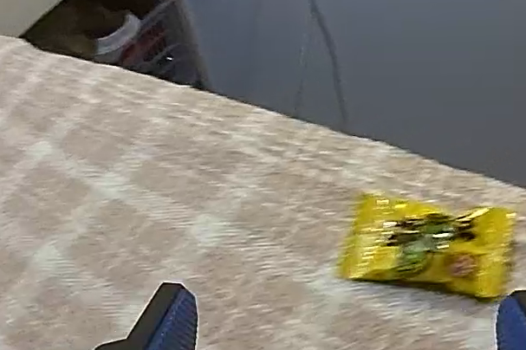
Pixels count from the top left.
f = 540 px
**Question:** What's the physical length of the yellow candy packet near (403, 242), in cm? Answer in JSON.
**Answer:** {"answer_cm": 4.8}

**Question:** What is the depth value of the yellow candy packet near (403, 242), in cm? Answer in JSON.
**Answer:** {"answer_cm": 15.3}

